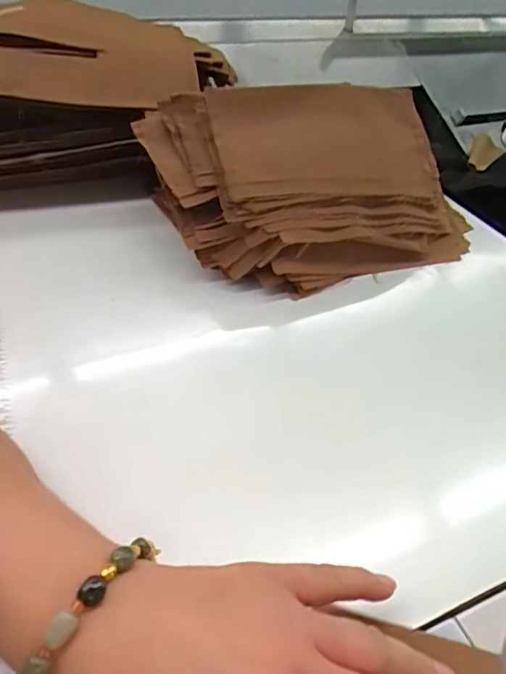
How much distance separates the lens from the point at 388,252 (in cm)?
46.2

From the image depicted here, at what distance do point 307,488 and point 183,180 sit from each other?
1.075 feet

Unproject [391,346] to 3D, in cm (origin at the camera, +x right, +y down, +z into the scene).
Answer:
(12.8, 0.9, 47.2)

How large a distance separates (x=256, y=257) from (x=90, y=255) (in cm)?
15.3

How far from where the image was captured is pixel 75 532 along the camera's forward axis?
8.65 inches

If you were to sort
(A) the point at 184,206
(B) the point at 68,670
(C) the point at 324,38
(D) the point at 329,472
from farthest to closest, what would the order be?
(C) the point at 324,38
(D) the point at 329,472
(A) the point at 184,206
(B) the point at 68,670

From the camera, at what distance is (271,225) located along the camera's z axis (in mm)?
415

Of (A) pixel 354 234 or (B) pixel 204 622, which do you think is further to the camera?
(A) pixel 354 234

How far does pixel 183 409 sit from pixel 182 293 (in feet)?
0.392

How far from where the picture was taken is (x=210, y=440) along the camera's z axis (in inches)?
20.22

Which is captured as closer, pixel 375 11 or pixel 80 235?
pixel 80 235

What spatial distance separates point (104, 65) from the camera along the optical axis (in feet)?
1.685

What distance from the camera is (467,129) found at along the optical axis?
95.1 cm

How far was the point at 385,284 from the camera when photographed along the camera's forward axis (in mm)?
459

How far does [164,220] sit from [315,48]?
668 millimetres

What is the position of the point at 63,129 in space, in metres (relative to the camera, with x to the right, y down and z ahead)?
(-0.191, -0.210, 0.514)

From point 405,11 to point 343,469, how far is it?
985 mm

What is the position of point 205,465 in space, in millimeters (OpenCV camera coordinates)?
(-49, 132, 524)

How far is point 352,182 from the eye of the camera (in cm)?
44.2

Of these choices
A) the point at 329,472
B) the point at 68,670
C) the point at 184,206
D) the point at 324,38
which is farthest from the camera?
the point at 324,38

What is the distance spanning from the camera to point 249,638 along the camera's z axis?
0.603 ft

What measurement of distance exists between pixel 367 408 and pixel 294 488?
11.6 centimetres
